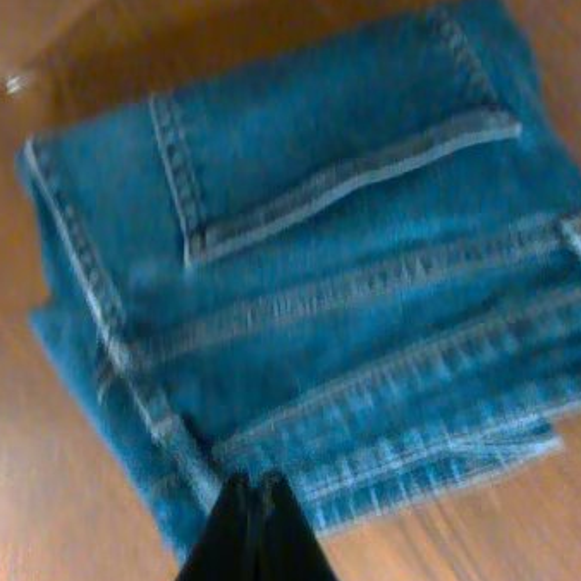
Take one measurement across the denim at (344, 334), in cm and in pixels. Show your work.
Real size ≈ 19.9 cm
Edges: (257, 64), (400, 504)
Size in pixels = √((400 - 257)² + (504 - 64)²) = 463 px
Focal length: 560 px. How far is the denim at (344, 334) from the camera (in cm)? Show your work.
Depth = focal length × real size / size in pixels = 560 × 19.9 / 463 = 24.1 cm
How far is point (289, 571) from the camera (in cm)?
6.2
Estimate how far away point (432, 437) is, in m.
0.22
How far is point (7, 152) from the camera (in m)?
0.31
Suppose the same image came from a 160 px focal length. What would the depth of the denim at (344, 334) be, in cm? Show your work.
Depth = focal length × real size / size in pixels = 160 × 19.9 / 463 = 6.9 cm
